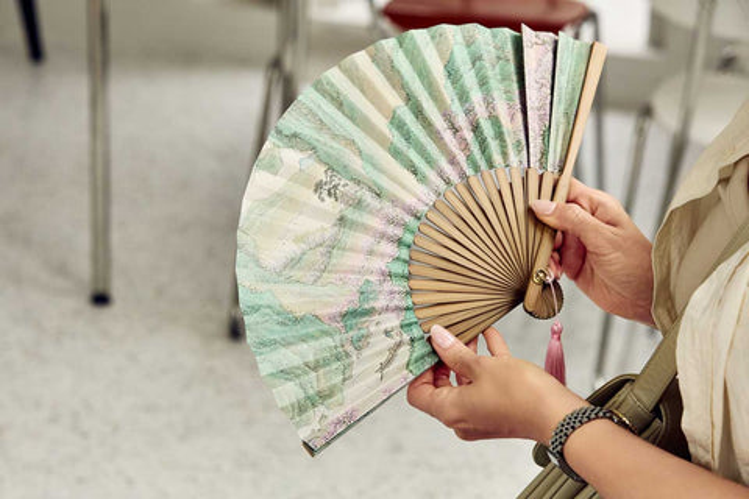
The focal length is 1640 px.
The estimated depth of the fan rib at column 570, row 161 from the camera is 4.1ft.
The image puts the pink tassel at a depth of 4.2ft.
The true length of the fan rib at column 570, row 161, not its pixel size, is 0.7ft.
